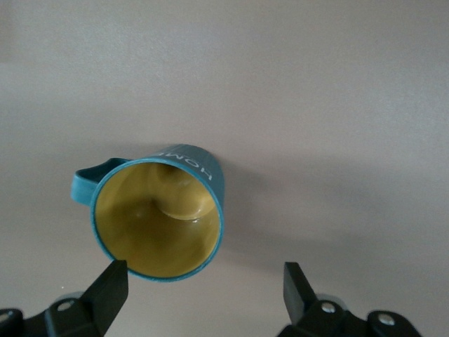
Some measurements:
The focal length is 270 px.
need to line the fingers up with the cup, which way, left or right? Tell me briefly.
Hmm, left.
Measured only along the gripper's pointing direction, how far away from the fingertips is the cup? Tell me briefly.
10.0 centimetres in the pointing direction.
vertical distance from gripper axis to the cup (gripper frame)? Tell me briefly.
1.5 centimetres up relative to the gripper axis.
